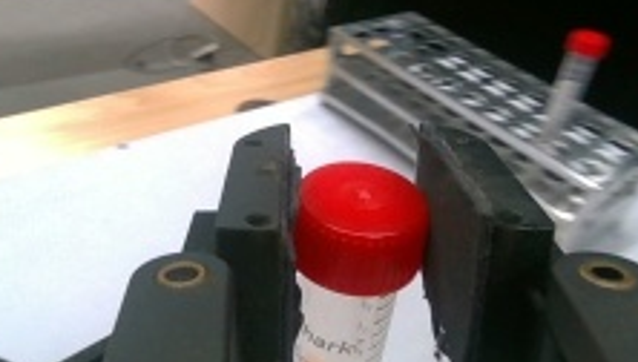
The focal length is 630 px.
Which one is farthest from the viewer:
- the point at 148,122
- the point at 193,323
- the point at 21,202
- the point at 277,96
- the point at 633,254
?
the point at 277,96

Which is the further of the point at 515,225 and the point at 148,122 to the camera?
the point at 148,122

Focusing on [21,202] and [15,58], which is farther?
[15,58]

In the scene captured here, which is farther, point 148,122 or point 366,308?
point 148,122

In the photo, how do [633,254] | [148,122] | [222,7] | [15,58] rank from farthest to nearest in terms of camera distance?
[222,7], [15,58], [148,122], [633,254]

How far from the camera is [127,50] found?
2079 mm

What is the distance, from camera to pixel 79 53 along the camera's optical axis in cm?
200.7

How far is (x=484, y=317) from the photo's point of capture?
0.266 feet

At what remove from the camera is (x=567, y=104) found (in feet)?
1.412

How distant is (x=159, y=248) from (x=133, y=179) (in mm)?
70

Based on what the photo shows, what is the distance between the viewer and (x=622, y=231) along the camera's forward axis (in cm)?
48.1

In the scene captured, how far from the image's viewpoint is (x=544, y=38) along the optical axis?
125.9 centimetres

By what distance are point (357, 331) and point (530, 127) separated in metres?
0.360

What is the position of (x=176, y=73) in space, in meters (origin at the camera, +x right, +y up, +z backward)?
(-0.466, 0.352, -2.014)

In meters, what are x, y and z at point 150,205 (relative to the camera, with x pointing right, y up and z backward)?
(-0.111, -0.016, -0.409)

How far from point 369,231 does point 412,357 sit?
0.273 meters

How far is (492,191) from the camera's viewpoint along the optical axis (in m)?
0.086

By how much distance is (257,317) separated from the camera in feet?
0.263

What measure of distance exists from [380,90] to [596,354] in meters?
0.452

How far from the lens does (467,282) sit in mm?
84

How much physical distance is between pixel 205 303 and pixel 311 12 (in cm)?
203.3

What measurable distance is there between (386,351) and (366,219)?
26.9 cm

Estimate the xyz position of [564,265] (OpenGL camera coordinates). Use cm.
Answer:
(2.9, -1.0, -7.5)
